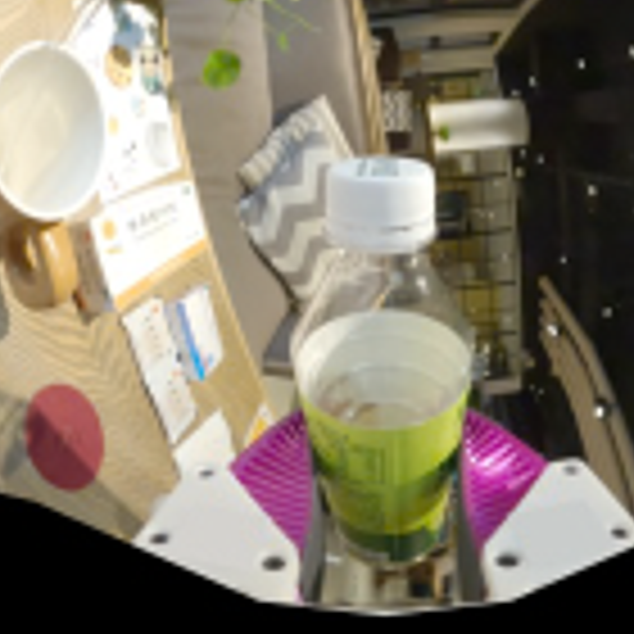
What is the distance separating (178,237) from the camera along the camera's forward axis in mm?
363

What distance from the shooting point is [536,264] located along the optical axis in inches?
212.85

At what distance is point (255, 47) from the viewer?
3.398 feet

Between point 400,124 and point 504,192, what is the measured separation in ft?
9.831

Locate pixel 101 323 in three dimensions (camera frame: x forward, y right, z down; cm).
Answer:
(32.2, -19.8, 1.4)

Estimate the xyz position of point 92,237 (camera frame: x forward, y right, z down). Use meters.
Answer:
(0.257, -0.171, -0.051)

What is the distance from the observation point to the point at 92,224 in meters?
0.254

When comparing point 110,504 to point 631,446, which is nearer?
point 110,504

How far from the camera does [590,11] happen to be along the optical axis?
2.014 m

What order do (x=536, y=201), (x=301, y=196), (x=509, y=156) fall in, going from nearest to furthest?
(x=301, y=196)
(x=536, y=201)
(x=509, y=156)

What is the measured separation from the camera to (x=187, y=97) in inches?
30.77

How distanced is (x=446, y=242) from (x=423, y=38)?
10.706 feet

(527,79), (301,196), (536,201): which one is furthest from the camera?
(536,201)

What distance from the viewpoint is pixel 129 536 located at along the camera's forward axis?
0.300 meters

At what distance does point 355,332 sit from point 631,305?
383.0 cm

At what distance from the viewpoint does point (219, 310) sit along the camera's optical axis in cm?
53.1

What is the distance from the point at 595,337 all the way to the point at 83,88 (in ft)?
15.242

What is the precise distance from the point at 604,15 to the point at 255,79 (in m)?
3.179

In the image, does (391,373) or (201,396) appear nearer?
(391,373)

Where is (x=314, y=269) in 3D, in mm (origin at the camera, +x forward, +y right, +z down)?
(1213, -9, -144)

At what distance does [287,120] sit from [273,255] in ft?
1.547

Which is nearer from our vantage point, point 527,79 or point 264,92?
point 264,92

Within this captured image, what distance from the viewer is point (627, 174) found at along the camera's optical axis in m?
2.461
